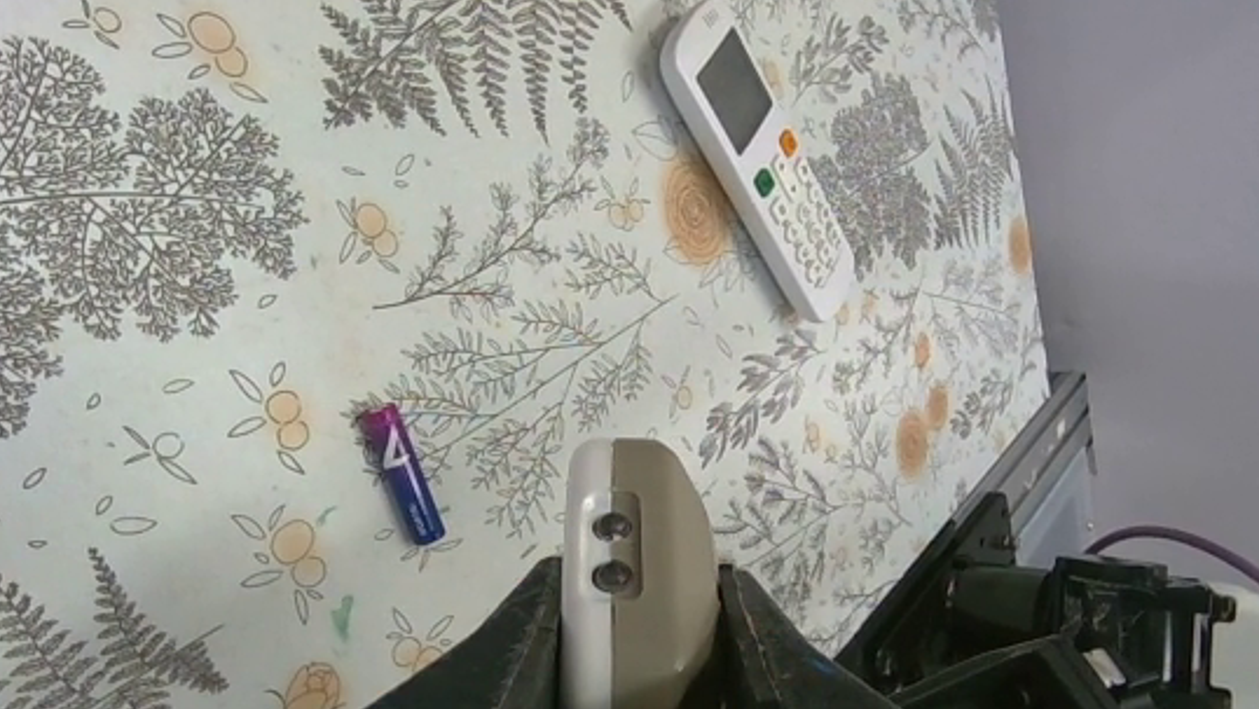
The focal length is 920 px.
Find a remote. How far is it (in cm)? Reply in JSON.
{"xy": [740, 127], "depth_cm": 36.2}
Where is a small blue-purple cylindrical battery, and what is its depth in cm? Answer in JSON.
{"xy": [382, 424], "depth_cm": 26.1}
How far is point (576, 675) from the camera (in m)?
0.116
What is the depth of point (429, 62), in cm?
27.7
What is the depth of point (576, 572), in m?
0.121
